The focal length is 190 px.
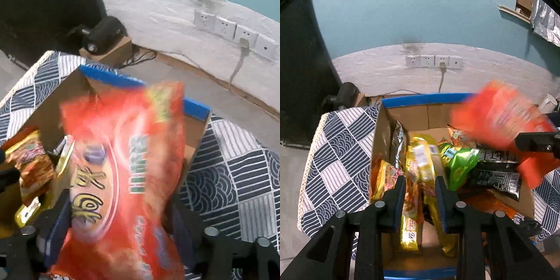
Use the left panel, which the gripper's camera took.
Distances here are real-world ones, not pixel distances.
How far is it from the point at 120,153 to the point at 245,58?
0.755m

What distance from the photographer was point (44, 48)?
28.70 inches

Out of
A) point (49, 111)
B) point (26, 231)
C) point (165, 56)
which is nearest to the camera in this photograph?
point (26, 231)

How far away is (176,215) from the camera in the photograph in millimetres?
96

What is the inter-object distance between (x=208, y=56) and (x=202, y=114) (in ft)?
2.166

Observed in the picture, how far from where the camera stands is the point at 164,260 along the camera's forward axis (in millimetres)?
92

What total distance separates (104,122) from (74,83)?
0.213 metres

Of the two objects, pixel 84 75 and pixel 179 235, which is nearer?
pixel 179 235

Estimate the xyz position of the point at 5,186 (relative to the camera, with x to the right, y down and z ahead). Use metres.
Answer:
(-0.126, 0.043, 0.142)

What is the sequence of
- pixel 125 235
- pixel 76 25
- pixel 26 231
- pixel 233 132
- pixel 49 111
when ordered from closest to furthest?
pixel 26 231 < pixel 125 235 < pixel 49 111 < pixel 233 132 < pixel 76 25

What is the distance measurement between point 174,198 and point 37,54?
2.914 ft

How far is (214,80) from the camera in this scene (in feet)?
2.714

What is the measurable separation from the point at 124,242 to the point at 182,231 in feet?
0.108

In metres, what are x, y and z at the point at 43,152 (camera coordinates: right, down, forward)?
(-0.136, 0.017, 0.243)

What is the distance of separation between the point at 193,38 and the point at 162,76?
249mm

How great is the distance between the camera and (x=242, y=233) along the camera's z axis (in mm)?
231

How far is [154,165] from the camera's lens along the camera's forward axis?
0.356 ft

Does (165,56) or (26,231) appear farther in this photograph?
(165,56)

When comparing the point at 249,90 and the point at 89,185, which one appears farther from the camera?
the point at 249,90

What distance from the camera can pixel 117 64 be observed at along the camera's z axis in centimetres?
92.8

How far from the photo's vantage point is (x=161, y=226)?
0.328ft

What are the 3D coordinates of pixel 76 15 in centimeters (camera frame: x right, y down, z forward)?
(-28.9, -60.7, 73.3)

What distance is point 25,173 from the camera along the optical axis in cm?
21.9
